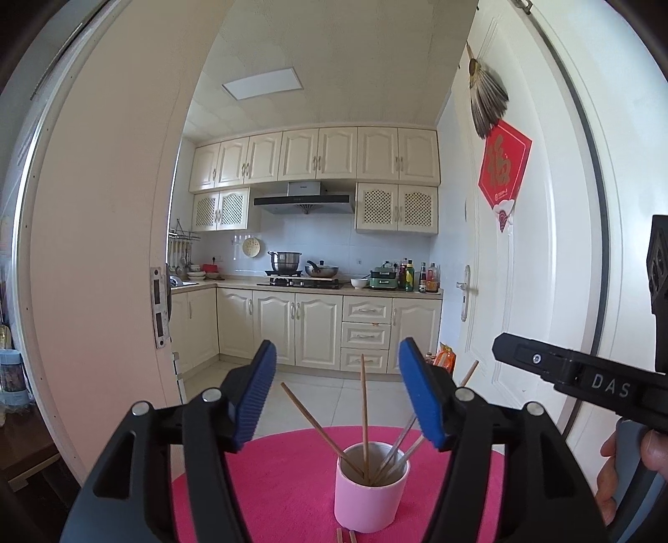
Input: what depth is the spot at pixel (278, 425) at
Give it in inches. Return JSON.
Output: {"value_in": 55.2}
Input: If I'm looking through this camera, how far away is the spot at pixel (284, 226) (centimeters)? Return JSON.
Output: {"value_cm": 262.6}
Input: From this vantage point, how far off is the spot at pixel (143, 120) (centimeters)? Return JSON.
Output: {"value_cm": 26.1}
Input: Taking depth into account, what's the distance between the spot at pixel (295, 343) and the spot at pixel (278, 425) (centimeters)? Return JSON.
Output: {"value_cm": 85.9}
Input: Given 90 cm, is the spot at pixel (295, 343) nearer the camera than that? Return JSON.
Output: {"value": false}
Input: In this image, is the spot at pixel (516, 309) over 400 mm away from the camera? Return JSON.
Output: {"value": true}
